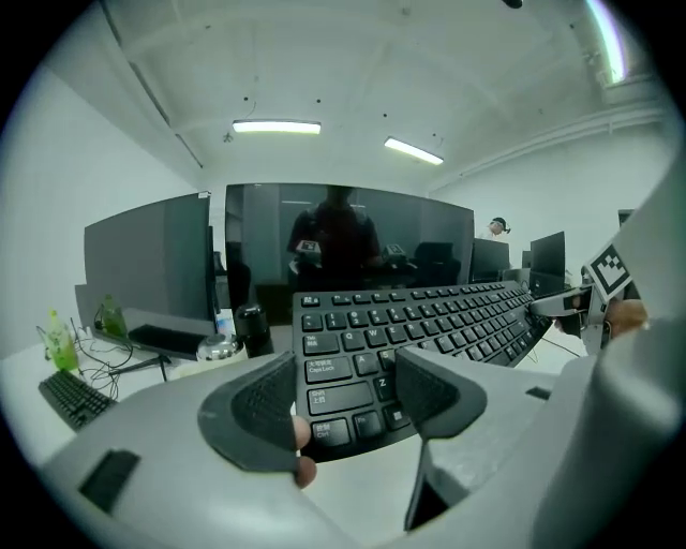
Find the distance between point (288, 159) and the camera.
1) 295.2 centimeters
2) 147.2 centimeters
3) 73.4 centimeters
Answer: 1
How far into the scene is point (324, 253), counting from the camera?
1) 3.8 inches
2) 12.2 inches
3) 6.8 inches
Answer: 2
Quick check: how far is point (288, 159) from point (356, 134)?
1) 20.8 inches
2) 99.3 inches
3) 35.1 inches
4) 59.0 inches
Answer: 4
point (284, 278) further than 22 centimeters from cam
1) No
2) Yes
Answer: 2
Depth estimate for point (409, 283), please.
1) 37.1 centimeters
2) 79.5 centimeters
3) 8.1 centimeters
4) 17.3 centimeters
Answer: 1
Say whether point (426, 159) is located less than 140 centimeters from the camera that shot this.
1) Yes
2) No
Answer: 2
